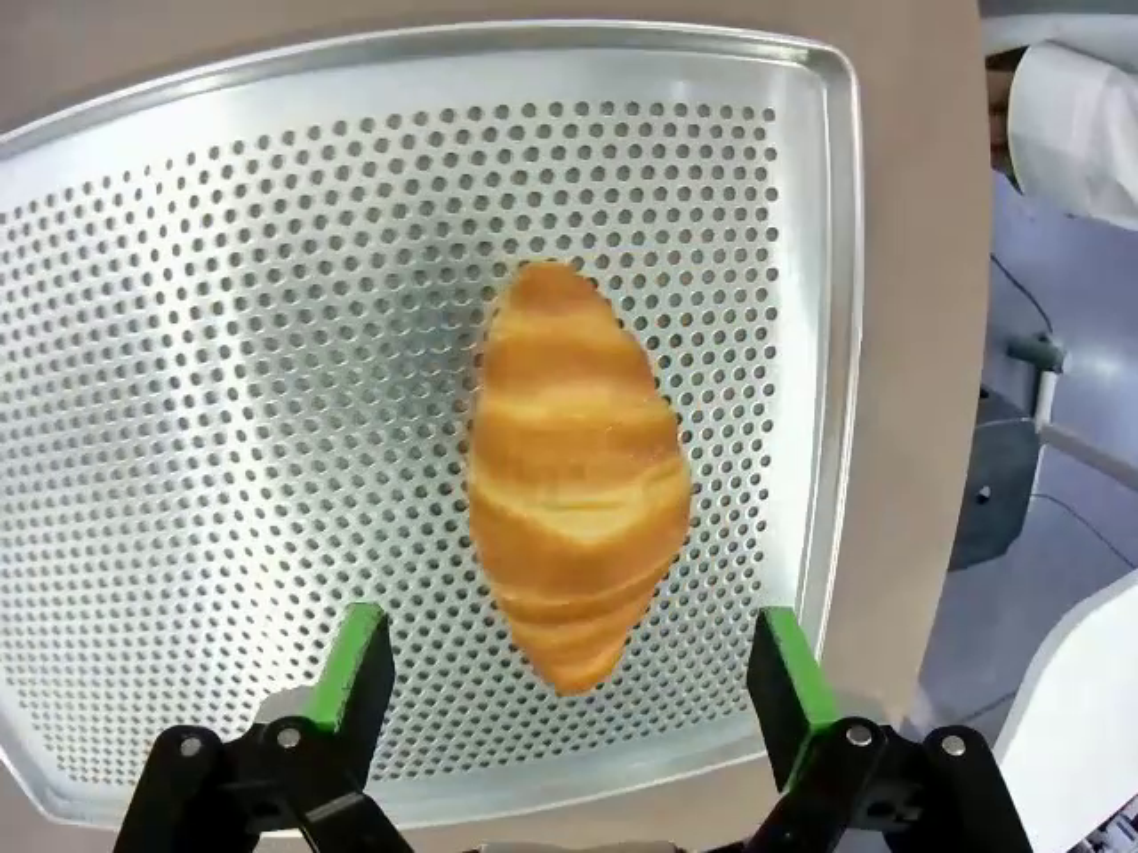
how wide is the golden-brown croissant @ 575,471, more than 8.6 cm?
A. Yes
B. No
B
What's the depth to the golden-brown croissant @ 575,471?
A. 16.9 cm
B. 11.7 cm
A
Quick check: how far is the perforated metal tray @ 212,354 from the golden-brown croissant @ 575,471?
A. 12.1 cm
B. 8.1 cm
A
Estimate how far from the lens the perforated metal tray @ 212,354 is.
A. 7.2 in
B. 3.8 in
A
